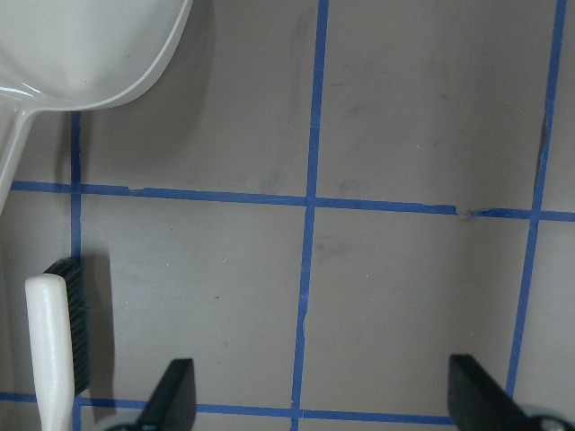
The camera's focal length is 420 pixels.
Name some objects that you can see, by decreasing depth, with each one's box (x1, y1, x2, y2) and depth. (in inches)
1. white plastic dustpan: [0, 0, 192, 213]; 16.2 in
2. white brush: [25, 274, 75, 431]; 15.4 in

